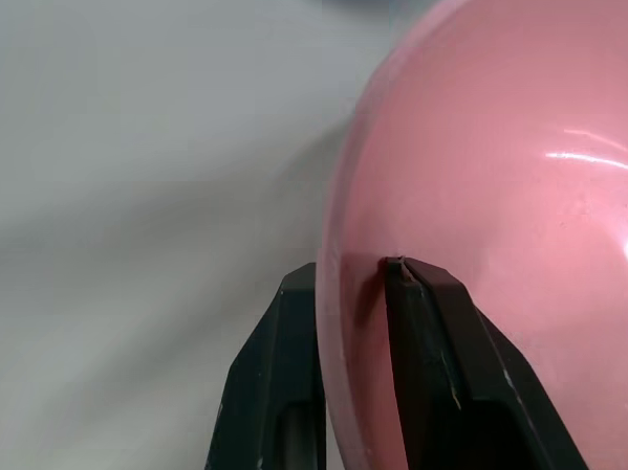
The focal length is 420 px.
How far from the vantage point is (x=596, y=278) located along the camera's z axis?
0.118m

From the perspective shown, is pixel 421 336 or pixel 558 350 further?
pixel 558 350

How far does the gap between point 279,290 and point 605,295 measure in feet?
0.332

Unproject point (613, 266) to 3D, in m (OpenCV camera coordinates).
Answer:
(0.088, 0.009, 0.119)

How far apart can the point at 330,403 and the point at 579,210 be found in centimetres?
9.8

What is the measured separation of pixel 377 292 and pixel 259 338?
0.032 meters

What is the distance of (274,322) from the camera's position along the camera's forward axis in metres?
0.067

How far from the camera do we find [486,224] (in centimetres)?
11.4

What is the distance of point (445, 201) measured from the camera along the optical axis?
10.7 cm

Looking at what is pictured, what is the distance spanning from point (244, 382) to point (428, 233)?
6.1 centimetres

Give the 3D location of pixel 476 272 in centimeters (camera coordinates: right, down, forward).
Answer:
(4.4, 1.0, 11.1)

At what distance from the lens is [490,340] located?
0.066 m

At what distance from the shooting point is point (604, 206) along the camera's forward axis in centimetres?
12.2

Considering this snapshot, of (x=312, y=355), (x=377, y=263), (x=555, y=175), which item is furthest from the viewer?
(x=555, y=175)

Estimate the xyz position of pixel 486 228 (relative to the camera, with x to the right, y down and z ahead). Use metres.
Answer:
(0.048, -0.002, 0.113)

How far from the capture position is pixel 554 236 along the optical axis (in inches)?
4.67

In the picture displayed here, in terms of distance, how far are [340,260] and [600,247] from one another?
0.089 meters

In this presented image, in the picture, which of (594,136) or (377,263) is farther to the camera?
(594,136)

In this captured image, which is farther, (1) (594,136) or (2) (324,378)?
(1) (594,136)

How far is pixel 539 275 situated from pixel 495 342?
0.060m

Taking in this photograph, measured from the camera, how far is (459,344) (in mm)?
64

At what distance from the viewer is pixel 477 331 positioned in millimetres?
67

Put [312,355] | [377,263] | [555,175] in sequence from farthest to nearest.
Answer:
1. [555,175]
2. [377,263]
3. [312,355]
